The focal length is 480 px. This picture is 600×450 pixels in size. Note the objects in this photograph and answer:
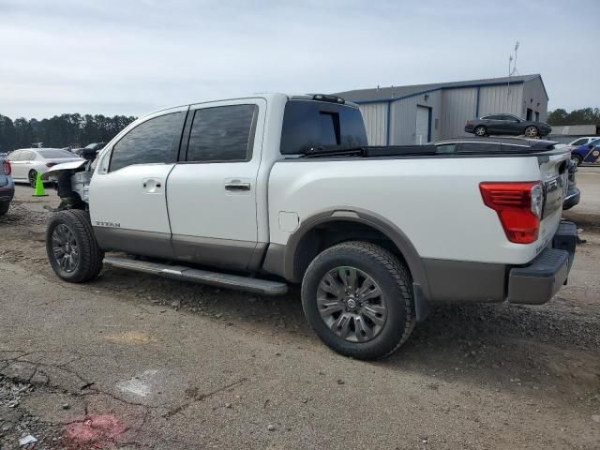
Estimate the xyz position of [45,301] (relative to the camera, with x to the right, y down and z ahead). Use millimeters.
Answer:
(-2596, 779, 4859)

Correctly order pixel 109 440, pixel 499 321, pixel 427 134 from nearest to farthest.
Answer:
1. pixel 109 440
2. pixel 499 321
3. pixel 427 134

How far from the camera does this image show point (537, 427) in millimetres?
2688

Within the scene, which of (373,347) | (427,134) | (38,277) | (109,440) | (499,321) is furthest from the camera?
(427,134)

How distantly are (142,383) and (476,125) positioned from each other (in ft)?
82.2

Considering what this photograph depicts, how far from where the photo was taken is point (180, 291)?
16.9 ft

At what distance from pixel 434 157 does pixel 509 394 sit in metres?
1.59

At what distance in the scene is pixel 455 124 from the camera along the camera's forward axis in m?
32.3

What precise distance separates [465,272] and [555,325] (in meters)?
1.67

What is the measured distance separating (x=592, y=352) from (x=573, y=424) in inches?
43.0

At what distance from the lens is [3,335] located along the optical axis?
158 inches

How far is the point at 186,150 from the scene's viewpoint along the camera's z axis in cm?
443

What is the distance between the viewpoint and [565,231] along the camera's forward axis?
3754 mm

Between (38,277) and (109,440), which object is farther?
(38,277)

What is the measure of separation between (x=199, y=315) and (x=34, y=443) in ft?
6.58

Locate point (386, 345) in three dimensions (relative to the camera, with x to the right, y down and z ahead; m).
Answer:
(0.61, 0.85, 3.34)

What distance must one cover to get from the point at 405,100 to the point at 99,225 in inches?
992

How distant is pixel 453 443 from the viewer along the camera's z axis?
2551 millimetres

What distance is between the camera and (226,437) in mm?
2617

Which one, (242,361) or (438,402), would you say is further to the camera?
(242,361)

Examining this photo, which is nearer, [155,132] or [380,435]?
[380,435]

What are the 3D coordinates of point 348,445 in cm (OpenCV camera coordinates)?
(26, 118, 254)

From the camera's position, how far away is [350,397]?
3023 millimetres
